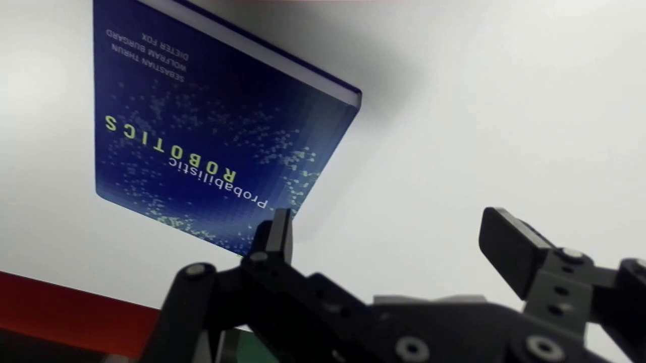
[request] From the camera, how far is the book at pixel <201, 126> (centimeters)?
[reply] 29.5cm
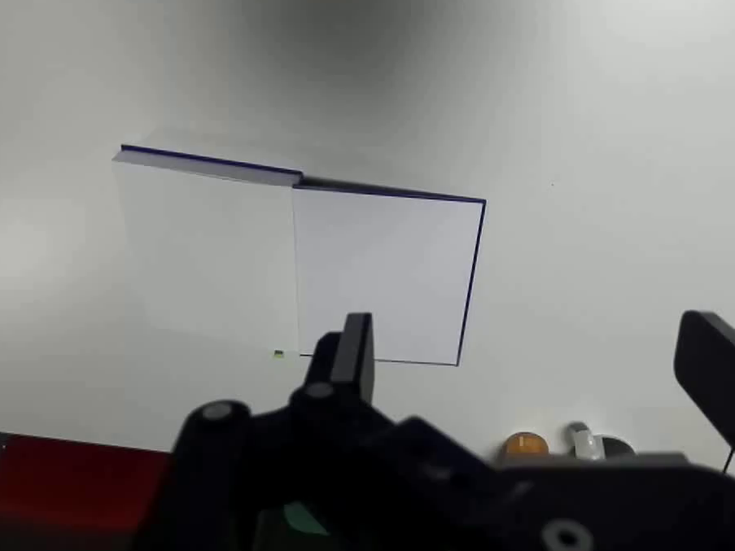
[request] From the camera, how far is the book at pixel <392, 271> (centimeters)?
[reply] 64.6cm
